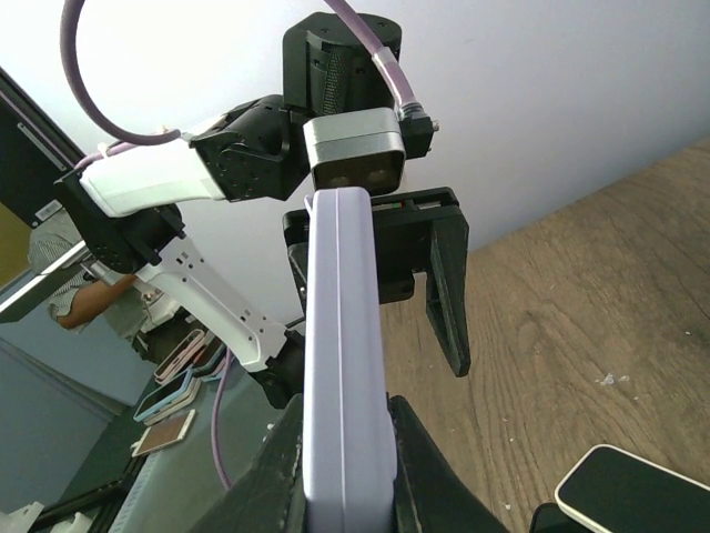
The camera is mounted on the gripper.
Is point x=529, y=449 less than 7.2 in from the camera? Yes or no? no
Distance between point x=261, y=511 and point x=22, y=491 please 140.4 in
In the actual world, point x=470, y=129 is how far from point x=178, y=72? 19.1 in
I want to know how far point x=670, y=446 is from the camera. 14.4 in
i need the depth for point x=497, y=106 27.4 in
